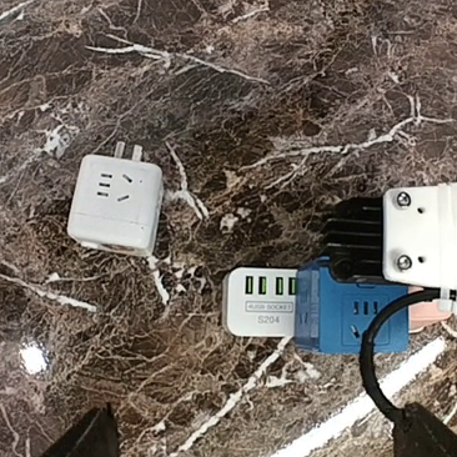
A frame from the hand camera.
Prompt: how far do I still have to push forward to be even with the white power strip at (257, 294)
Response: Approximately 18.4 cm.

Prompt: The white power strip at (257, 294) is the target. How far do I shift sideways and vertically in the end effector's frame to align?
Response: 0.1 cm to the right / 9.1 cm down.

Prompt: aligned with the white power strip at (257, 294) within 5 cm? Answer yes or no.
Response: No

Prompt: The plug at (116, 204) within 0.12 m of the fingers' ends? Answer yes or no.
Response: No

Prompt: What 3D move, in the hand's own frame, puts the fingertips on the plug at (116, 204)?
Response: 9.1 cm to the left / 2.2 cm down / 18.3 cm forward.

